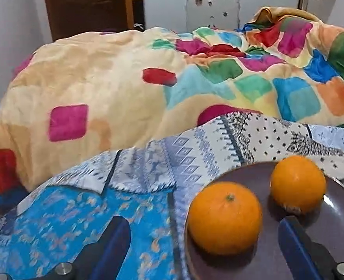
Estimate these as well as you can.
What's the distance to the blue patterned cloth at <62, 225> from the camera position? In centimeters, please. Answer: 25.1 cm.
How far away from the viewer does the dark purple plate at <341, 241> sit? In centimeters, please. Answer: 18.7 cm.
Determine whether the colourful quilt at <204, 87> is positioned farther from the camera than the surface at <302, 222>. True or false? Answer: True.
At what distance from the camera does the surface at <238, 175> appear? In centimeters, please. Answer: 27.1 cm.
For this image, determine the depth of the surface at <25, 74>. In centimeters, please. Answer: 56.5 cm.
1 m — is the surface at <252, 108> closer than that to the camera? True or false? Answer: True.
